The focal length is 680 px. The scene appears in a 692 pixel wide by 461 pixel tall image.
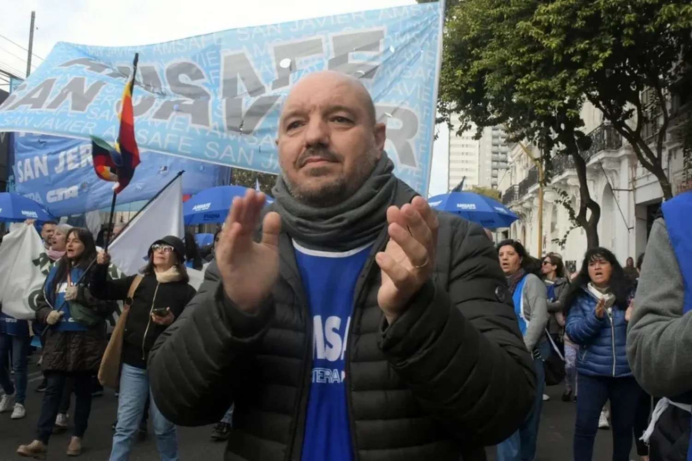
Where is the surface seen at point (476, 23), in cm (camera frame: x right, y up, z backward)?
(301, 478, -1558)

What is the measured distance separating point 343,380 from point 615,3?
13.4m

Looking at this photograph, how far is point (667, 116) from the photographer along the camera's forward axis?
15.5 m

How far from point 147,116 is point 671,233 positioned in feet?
12.1

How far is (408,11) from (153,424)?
338 cm

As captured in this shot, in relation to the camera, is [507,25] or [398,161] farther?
[507,25]

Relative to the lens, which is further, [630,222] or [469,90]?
[630,222]

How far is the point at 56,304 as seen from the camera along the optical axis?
5.98 m

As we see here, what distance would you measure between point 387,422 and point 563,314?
176 inches

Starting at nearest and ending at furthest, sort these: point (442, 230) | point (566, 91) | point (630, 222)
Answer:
point (442, 230) → point (566, 91) → point (630, 222)

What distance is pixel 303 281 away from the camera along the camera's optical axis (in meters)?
1.74

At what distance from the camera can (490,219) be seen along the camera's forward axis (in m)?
11.4

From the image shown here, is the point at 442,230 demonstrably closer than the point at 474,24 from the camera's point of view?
Yes

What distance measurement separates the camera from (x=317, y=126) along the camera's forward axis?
1725mm

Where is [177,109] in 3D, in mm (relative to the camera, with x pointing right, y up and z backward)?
(-1170, 839, -4699)

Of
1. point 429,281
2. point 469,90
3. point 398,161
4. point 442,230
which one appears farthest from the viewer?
point 469,90

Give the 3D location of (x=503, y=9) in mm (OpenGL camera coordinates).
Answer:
(3418, 4790, -14656)

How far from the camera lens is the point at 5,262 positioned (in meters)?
7.08

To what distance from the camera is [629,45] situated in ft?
45.4

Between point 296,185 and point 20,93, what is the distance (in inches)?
158

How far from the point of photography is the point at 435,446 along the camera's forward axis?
1.60 metres

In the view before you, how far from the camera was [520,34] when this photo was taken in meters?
14.4

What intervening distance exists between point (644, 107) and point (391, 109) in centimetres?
1507
